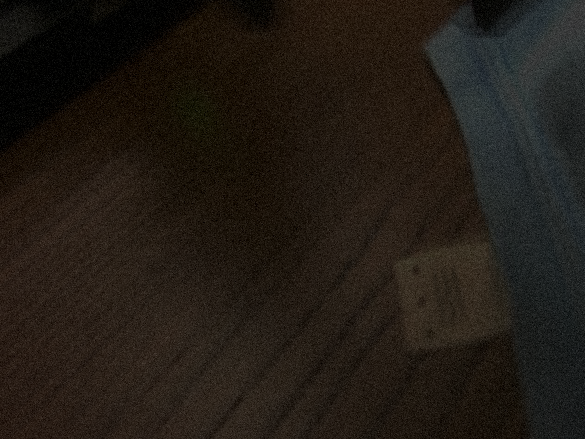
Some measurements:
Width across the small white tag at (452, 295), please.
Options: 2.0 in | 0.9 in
0.9 in
